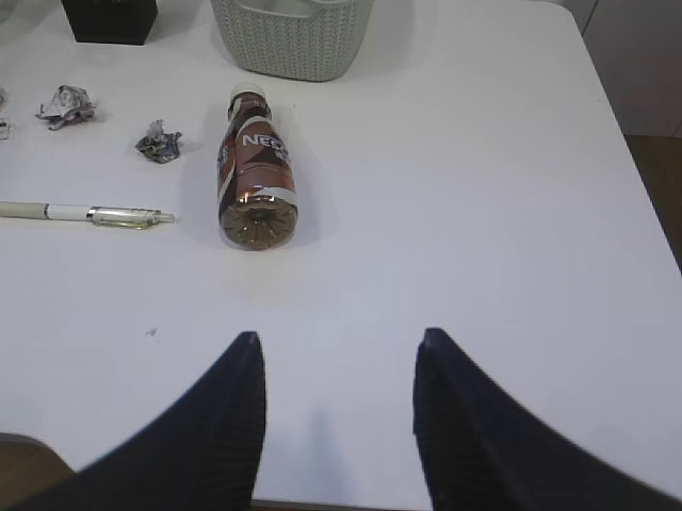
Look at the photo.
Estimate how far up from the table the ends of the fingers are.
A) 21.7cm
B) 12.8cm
A

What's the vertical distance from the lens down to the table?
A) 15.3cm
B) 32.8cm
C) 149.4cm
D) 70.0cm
B

